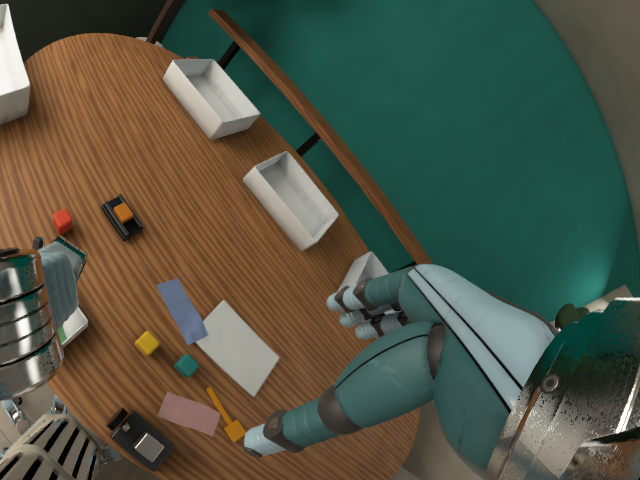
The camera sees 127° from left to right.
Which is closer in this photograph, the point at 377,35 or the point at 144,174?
the point at 144,174

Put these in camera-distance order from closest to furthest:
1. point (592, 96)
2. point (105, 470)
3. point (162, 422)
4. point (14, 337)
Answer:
1. point (14, 337)
2. point (162, 422)
3. point (105, 470)
4. point (592, 96)

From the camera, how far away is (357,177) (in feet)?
5.669

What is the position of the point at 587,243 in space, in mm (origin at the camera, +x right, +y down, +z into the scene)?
(2181, 29, 1637)

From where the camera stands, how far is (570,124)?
4.442 feet

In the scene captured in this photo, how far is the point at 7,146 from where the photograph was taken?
487 millimetres

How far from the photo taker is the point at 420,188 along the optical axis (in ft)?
6.772

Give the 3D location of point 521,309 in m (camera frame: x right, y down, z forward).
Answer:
(0.057, 0.020, 0.067)

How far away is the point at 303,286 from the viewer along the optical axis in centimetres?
119.5

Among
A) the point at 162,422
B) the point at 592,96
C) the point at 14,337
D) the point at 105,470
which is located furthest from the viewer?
the point at 592,96

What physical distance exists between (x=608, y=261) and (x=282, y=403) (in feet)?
8.958

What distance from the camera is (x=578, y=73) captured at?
1154 millimetres

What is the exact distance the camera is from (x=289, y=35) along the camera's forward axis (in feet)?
6.006

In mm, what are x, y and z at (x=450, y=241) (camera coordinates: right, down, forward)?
(1050, 12, 2163)

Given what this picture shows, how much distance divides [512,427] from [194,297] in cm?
91.2

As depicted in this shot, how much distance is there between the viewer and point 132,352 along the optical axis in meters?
0.614

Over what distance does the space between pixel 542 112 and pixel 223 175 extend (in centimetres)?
203.2

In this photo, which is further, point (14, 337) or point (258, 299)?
point (258, 299)

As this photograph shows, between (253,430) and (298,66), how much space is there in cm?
232.5

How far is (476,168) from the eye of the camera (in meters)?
1.818

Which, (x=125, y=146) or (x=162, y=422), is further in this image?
(x=125, y=146)

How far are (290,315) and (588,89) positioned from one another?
236.4 cm

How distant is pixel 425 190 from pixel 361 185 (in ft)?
2.049
